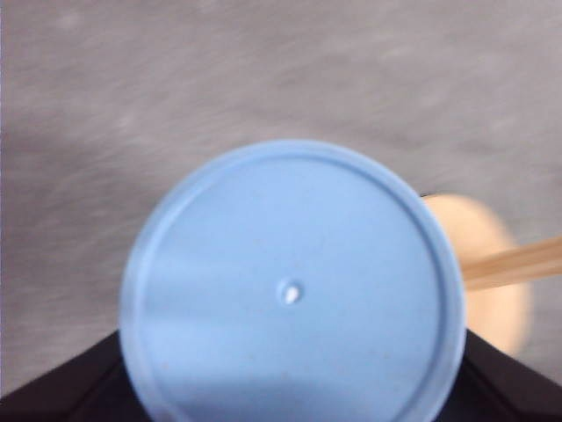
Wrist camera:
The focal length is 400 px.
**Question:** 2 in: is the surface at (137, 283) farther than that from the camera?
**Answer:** Yes

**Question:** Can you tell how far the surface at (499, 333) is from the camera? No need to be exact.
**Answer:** Around 13 in

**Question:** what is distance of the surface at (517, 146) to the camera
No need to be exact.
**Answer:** Around 18 in

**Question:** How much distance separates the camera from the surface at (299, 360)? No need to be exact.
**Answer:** Around 3 in

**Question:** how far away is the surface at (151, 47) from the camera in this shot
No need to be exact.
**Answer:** Around 12 in

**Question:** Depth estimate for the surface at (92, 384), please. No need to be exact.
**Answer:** Around 3 in

